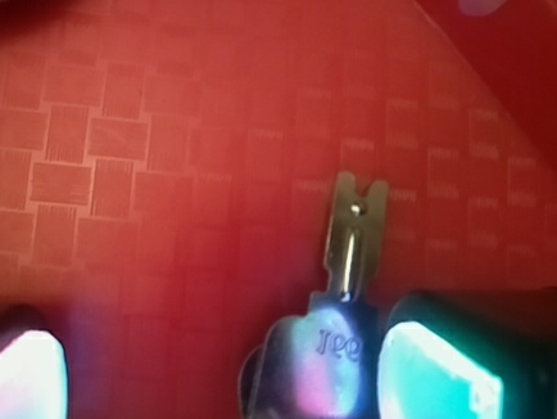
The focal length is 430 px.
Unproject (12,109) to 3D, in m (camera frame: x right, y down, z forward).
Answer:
(-0.042, -0.016, 0.061)

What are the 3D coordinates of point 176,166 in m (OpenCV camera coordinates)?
(-0.016, -0.007, 0.067)

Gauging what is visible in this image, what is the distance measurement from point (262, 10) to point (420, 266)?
0.052 metres

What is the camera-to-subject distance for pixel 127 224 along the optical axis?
65 millimetres

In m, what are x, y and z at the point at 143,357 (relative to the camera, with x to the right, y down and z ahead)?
(-0.021, 0.023, 0.065)

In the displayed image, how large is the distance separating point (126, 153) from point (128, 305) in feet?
0.079

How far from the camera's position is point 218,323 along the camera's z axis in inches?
2.67

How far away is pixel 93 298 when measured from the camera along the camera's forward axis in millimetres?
63

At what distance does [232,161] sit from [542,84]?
2.21 inches

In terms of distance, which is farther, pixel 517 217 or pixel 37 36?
pixel 517 217

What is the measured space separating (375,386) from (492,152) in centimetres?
4.7

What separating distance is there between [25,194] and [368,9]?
0.068 meters

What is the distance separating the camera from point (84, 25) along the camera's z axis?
6.4cm

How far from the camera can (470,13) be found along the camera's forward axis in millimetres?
76

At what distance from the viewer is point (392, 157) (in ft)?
0.254

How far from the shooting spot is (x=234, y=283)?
0.069m

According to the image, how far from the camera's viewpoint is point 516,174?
0.275 ft

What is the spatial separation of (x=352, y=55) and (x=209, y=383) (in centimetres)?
6.1

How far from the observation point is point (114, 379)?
6.3 cm
